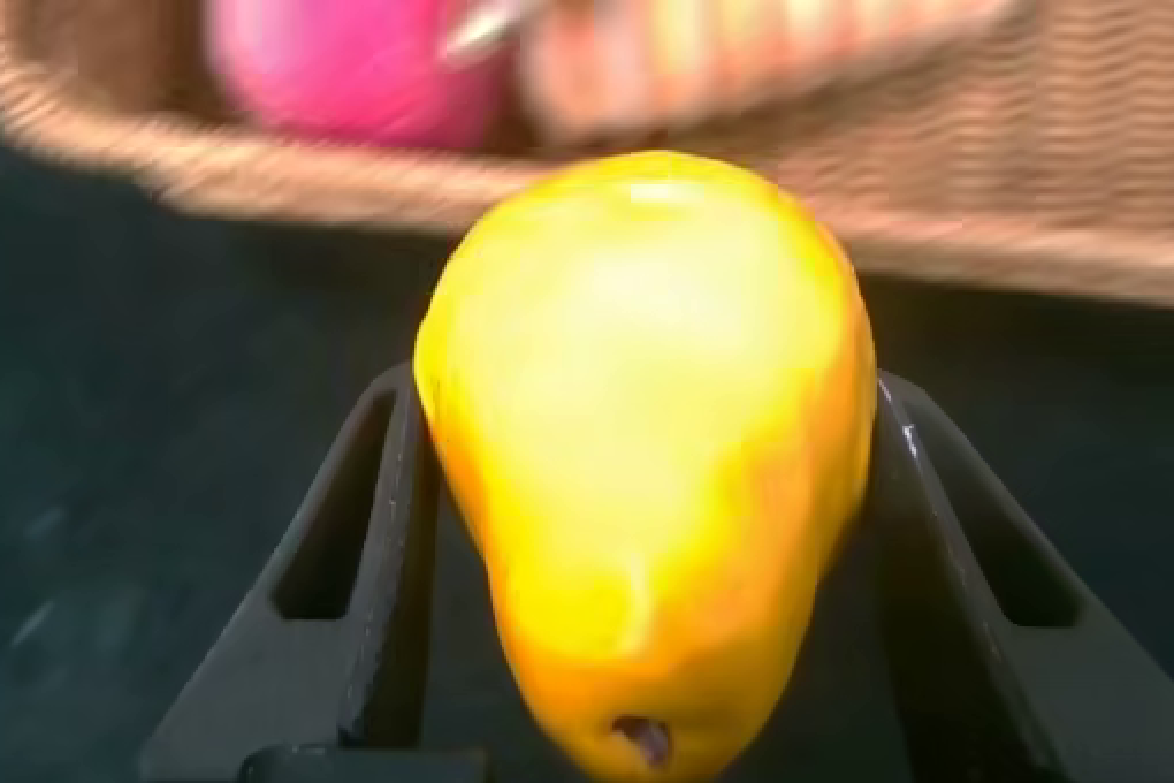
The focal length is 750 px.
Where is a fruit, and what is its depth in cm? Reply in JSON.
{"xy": [648, 355], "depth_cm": 9.1}
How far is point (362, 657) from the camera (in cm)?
8.1
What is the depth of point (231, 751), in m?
0.071
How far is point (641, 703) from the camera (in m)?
0.083
